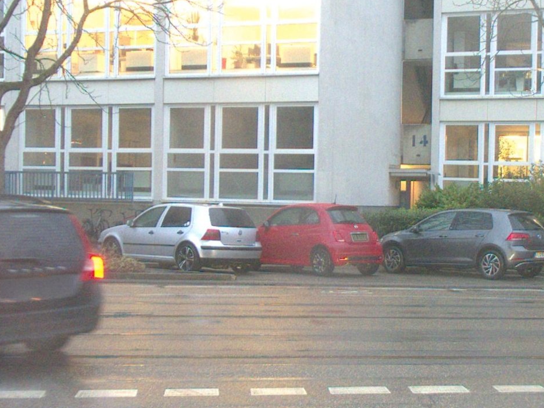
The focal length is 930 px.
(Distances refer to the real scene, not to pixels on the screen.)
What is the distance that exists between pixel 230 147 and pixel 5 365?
26247 mm

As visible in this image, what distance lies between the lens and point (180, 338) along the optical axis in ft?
34.9

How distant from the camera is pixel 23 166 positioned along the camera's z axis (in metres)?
32.0

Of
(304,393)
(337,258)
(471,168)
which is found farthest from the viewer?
(471,168)

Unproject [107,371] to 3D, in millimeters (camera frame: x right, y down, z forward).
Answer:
(-1504, 1467, 8733)

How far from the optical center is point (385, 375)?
8658mm

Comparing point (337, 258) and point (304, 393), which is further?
point (337, 258)

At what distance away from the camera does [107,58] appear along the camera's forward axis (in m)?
30.7

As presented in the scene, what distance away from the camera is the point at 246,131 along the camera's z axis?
3511 centimetres

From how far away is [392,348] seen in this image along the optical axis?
1013cm

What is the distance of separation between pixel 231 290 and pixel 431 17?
24.0 meters

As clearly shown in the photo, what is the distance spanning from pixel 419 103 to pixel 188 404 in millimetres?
31347

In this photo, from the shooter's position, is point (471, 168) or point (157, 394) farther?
point (471, 168)

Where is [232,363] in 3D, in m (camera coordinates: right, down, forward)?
(-0.38, 1.48, 9.14)

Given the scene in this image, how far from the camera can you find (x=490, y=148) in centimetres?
3259

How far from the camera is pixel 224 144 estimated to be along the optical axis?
33566mm

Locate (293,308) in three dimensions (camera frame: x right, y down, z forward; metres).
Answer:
(0.32, 1.46, 13.69)

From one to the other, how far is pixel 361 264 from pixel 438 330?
890cm

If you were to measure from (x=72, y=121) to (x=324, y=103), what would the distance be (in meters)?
8.89

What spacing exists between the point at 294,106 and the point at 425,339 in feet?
58.5

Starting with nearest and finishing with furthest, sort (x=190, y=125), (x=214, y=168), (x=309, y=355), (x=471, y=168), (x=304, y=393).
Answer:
(x=304, y=393)
(x=309, y=355)
(x=214, y=168)
(x=190, y=125)
(x=471, y=168)

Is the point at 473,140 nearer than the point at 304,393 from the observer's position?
No

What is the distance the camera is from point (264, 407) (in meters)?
7.42
